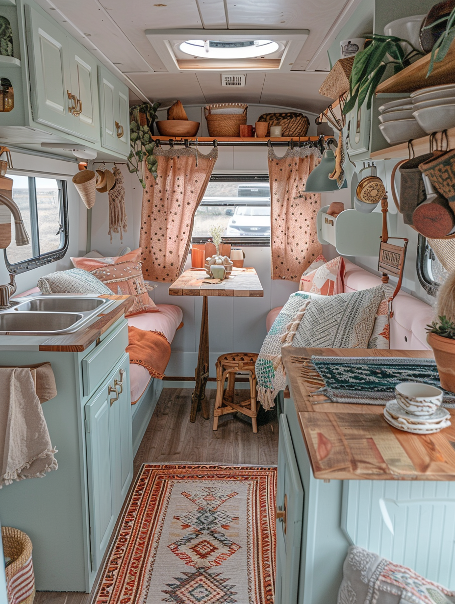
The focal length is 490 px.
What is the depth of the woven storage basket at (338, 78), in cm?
215.8
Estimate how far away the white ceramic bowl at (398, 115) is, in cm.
148.9
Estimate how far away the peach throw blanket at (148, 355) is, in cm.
330.3
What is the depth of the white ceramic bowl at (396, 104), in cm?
147.9
